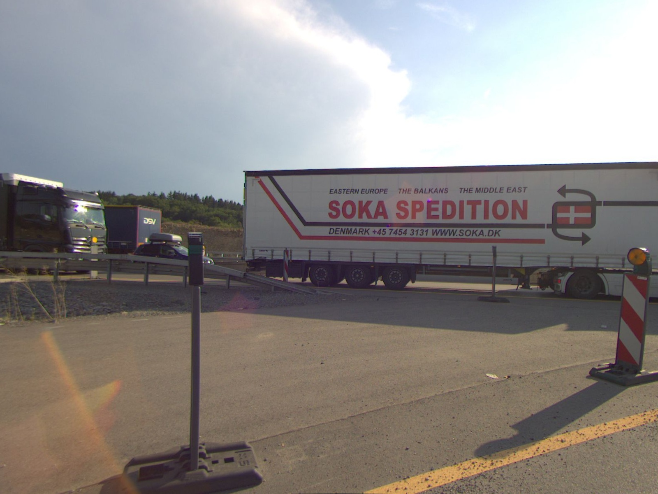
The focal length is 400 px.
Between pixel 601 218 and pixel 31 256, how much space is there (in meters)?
18.5

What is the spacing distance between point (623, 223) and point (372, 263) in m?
7.81

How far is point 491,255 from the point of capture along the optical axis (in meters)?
11.0

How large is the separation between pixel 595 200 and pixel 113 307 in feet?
44.4

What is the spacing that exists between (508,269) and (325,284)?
6.12 m

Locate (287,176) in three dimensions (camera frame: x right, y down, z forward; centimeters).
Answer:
(-148, -241, 1457)

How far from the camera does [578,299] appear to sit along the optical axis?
11100 mm

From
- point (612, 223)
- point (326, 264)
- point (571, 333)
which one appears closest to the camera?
point (571, 333)

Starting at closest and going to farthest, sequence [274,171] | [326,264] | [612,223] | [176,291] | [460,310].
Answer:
[460,310] → [176,291] → [612,223] → [274,171] → [326,264]

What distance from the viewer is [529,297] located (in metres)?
11.4

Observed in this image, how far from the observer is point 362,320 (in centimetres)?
749

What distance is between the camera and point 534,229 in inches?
493

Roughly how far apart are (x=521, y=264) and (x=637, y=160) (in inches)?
173

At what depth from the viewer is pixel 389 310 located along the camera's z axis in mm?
8640

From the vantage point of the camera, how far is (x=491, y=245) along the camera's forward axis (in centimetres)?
1102

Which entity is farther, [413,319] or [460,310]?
[460,310]

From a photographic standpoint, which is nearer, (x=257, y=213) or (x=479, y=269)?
(x=479, y=269)

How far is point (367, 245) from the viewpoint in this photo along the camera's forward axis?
13.8 metres

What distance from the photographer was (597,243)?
12.1 m

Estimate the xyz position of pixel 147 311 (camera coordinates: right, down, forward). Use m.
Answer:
(-3.64, 1.24, 8.27)

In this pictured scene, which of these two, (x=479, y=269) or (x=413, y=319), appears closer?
(x=413, y=319)

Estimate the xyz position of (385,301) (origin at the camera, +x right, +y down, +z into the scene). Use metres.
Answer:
(1.39, 1.29, 9.84)

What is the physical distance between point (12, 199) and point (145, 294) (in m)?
12.0
